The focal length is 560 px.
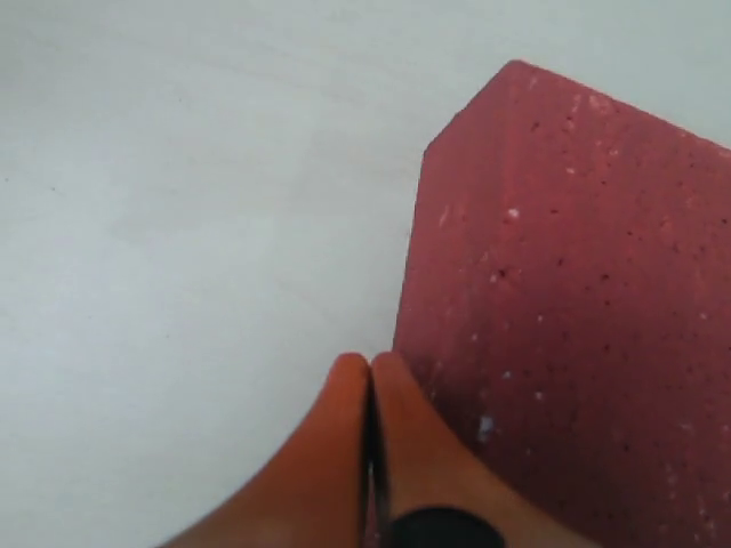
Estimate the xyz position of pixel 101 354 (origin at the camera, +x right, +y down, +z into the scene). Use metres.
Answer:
(-0.085, 0.034, 0.184)

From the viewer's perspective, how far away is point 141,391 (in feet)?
0.60

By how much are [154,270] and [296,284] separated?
0.156ft

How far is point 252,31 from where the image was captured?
0.21m

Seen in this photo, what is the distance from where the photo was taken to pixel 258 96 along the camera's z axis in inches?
8.09

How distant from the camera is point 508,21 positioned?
0.757 ft

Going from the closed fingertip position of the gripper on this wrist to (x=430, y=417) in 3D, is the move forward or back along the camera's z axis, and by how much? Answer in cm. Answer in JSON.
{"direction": "back", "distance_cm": 3.1}

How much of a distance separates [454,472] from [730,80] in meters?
0.25

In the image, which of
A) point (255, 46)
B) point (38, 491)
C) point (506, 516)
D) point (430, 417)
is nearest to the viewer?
point (506, 516)

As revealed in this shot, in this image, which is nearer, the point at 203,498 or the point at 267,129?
the point at 203,498

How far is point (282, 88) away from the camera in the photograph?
20.8 centimetres

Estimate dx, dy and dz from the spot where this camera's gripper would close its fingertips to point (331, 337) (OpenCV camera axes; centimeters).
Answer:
(-1.3, 0.0, 8.0)

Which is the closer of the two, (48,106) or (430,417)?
(430,417)

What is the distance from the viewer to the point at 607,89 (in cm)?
23.6

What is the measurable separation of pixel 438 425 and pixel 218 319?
0.12 m

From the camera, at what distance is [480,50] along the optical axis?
22.7 cm

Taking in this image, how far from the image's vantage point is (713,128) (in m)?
0.24

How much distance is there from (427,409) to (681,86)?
0.22m

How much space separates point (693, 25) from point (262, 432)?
247 mm

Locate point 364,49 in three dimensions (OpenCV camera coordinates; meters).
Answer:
(0.000, -0.076, 0.216)

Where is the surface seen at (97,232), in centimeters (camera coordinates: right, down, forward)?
(-8.8, -0.5, 18.8)

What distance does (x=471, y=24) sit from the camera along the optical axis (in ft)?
0.74

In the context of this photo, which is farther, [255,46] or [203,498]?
[255,46]

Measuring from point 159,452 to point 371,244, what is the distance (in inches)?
3.91

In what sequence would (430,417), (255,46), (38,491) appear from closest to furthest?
(430,417) < (38,491) < (255,46)

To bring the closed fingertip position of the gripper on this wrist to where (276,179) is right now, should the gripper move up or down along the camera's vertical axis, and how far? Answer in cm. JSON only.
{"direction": "up", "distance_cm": 5.7}

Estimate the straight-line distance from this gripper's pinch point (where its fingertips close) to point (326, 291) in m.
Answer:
0.09
